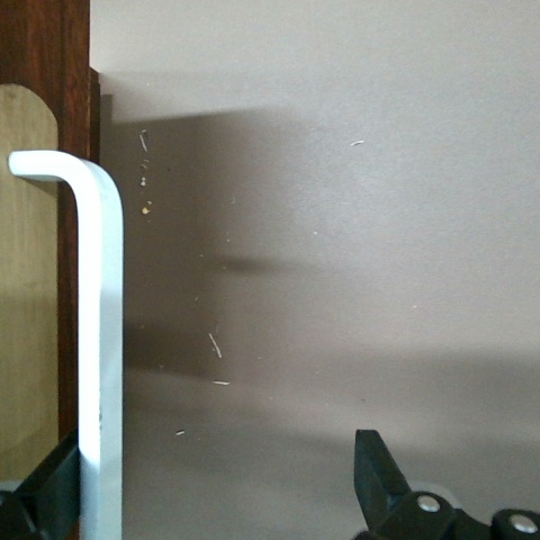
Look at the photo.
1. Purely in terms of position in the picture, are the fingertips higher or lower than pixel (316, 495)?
higher
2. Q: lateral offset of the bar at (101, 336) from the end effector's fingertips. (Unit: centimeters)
4 to the left
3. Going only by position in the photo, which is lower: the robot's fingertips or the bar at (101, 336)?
the robot's fingertips
